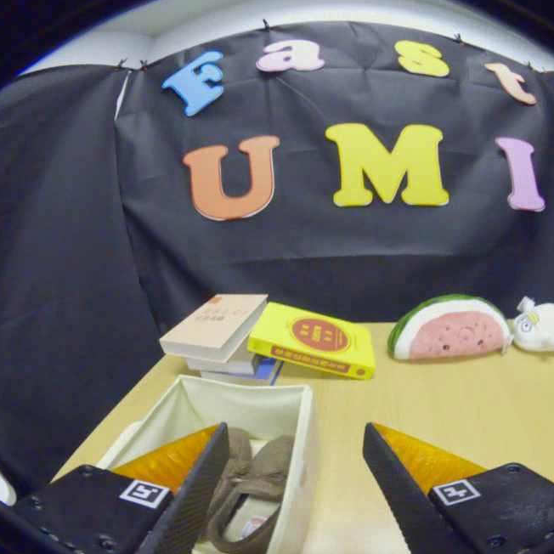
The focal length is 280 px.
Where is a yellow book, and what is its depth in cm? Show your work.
Position in the image: (302, 336)
Edges: (255, 325), (373, 356)
Span in pixels = sqrt((373 - 255)**2 + (356 - 325)**2) = 122 px
Actual span ~ 26.7 cm
Distance = focal length * actual span / span in pixels = 280 * 26.7 / 122 = 61.3 cm
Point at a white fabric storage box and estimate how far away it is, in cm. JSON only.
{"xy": [272, 411], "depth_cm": 32.6}
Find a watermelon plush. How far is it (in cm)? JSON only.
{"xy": [456, 326], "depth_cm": 54.2}
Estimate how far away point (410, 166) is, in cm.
68.1
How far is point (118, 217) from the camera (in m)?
0.794
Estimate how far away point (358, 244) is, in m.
0.820
